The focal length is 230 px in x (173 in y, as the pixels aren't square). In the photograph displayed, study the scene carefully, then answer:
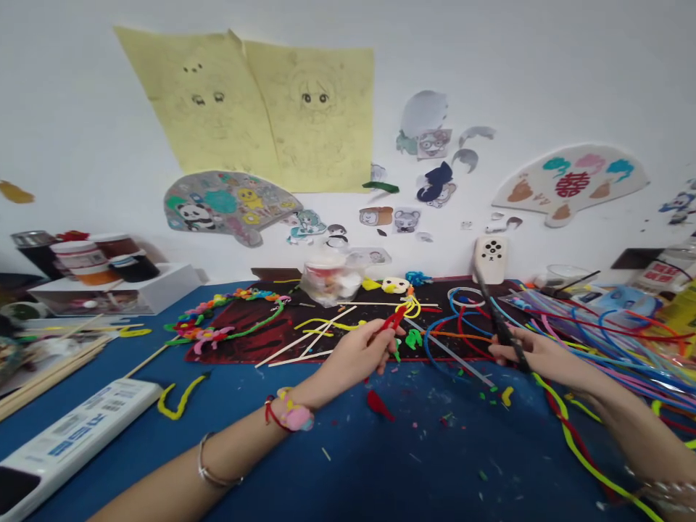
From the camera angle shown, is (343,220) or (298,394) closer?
(298,394)

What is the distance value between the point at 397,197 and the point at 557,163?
350mm

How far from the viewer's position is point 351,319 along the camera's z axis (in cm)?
46.6

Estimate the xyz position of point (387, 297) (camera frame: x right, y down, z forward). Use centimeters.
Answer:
(9.7, 11.8, 54.6)

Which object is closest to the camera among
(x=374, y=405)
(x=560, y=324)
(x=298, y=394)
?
(x=298, y=394)

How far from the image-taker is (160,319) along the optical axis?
1.738ft

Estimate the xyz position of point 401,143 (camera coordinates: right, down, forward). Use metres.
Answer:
(0.110, -0.311, 0.464)

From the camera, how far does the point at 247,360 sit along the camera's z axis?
1.279 feet

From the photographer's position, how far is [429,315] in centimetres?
47.5

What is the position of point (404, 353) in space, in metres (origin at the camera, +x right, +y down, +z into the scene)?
(0.096, 0.209, 0.376)

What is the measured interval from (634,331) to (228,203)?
939 millimetres

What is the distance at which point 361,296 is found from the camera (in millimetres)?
565

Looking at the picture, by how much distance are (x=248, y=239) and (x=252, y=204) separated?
12.4 cm

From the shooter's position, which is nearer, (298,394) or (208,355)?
(298,394)

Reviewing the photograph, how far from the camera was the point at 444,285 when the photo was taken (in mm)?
587

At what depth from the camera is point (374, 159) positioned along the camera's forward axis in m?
0.488

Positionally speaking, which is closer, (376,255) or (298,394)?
(298,394)

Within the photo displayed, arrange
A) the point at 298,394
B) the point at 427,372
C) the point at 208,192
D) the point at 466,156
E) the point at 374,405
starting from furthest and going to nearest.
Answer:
the point at 208,192, the point at 466,156, the point at 427,372, the point at 374,405, the point at 298,394

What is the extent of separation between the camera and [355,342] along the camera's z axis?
254mm

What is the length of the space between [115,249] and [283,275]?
367 mm

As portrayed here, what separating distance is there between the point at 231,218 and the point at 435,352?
0.593 m

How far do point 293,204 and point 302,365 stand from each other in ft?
1.440

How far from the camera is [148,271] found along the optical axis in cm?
57.8
